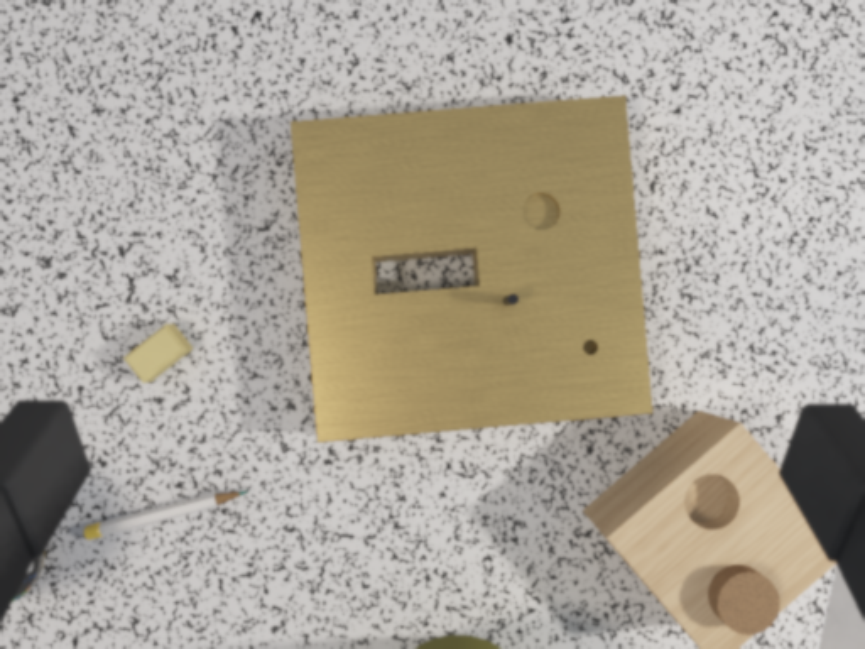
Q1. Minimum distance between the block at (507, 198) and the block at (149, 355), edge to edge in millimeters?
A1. 64

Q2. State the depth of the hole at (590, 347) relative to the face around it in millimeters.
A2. 11

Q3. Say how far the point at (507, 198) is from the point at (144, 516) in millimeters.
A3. 244

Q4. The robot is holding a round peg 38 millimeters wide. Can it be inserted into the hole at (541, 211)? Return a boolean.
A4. false

